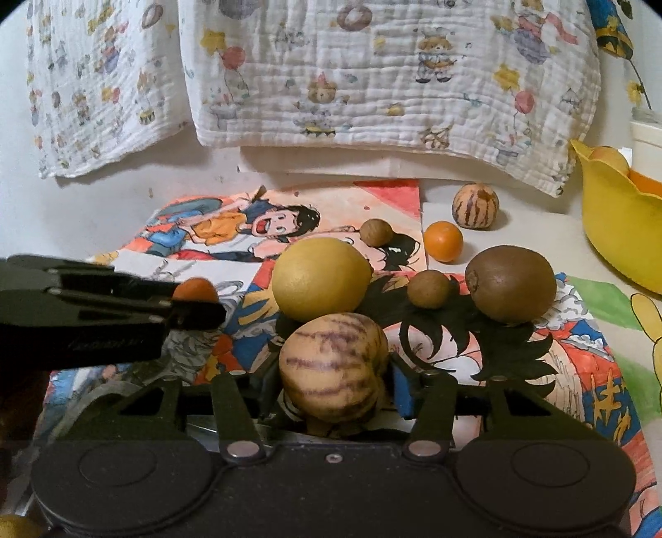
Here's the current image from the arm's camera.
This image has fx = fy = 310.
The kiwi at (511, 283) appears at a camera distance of 16.5 centimetres.
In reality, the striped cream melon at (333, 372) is 4.3 centimetres wide.
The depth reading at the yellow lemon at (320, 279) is 17.9 centimetres.
